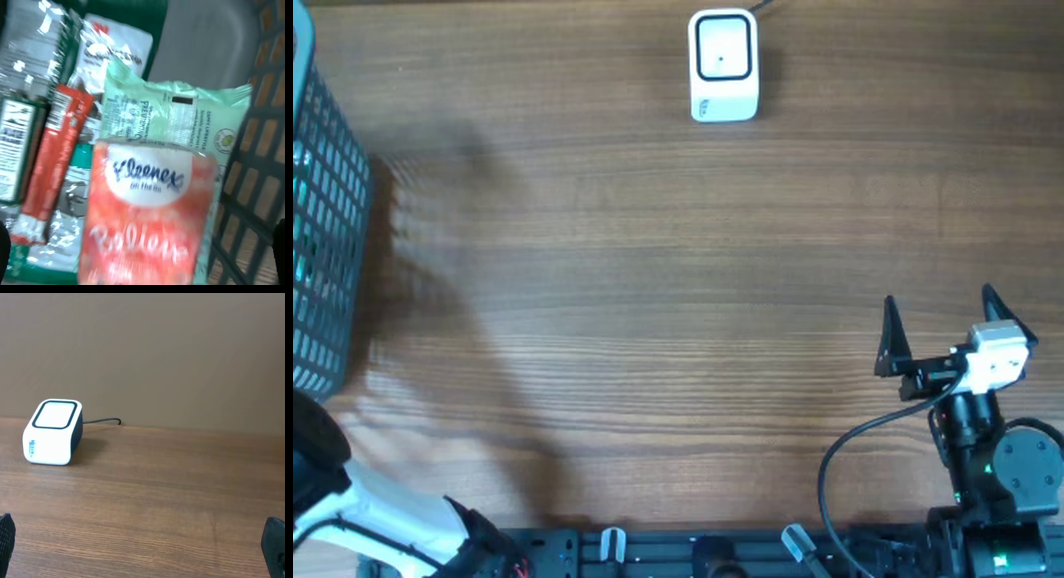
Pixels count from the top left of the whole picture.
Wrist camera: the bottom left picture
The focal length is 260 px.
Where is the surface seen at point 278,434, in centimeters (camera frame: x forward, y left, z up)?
(61.2, -32.3, 0.3)

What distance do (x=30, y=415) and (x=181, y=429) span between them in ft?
1.266

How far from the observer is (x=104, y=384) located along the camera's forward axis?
60.4 cm

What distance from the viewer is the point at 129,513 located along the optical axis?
1.182 ft

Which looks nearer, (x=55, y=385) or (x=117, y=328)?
(x=117, y=328)

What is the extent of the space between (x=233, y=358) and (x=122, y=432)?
292 millimetres

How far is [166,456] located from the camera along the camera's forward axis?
0.505m

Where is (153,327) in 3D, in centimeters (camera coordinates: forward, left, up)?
(54.0, -2.3, 22.8)

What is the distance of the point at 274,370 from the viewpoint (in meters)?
0.554

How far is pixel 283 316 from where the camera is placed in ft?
1.666

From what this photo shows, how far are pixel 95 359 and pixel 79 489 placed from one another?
0.313 m

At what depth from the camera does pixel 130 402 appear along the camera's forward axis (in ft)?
2.026

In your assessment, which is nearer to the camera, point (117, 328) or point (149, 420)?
point (117, 328)

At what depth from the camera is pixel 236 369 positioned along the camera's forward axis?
56.0cm

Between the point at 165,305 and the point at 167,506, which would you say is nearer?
the point at 167,506

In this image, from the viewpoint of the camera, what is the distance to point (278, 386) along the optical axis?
567mm

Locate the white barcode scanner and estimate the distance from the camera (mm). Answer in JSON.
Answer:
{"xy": [53, 431], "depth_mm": 450}

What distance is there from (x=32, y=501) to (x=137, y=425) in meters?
0.327
